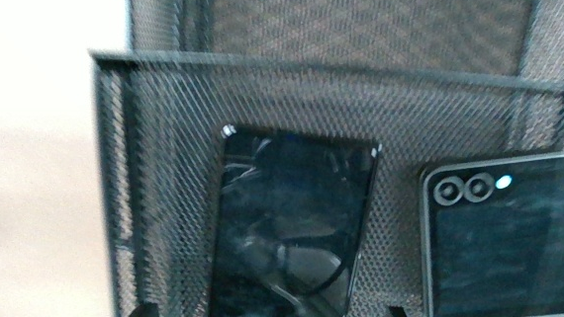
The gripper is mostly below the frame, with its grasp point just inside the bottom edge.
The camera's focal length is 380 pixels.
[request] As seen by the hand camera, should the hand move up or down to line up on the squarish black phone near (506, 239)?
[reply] up
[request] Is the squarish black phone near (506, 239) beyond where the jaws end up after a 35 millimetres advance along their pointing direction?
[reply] no
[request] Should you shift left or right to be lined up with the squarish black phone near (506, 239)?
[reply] right
